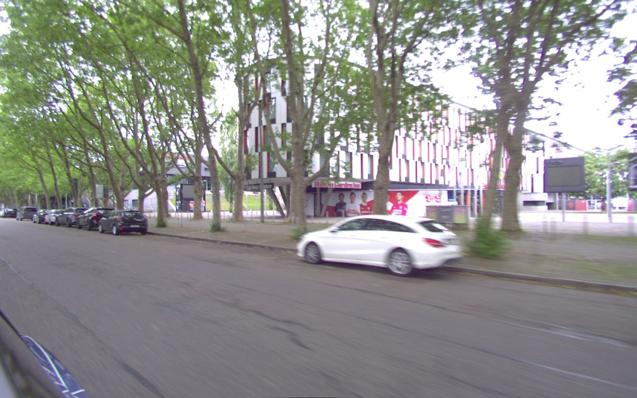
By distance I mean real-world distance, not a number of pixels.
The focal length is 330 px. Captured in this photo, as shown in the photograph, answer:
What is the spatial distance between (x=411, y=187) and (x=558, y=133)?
25.3 meters

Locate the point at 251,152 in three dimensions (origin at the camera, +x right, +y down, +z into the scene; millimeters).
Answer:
(-7495, -5305, 39787)

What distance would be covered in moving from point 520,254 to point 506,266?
211cm

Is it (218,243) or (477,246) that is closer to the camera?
(477,246)

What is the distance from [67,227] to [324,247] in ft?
87.1

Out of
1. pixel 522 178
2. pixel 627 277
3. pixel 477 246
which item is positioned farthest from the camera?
pixel 522 178

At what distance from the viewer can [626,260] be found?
28.9 ft

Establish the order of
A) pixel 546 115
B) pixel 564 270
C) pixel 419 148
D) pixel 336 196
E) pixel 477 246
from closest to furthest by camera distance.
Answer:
pixel 564 270 → pixel 477 246 → pixel 546 115 → pixel 336 196 → pixel 419 148

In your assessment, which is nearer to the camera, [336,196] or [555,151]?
[555,151]

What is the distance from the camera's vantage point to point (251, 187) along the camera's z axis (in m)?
40.9

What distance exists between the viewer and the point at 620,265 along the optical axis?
8.25 metres

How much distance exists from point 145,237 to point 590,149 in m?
73.9

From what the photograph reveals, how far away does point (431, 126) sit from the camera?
23825 millimetres

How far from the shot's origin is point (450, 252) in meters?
7.21

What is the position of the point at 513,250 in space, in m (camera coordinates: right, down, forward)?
(5.58, 1.43, 9.26)

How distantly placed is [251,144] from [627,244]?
34.6m

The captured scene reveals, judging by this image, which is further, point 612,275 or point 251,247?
point 251,247

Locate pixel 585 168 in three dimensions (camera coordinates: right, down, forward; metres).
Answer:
(21.99, -2.28, 26.78)

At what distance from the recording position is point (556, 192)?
1102 inches

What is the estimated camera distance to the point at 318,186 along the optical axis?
125 ft

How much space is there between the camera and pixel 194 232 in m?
21.1

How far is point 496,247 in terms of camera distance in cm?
948

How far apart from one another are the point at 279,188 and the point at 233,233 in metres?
30.3
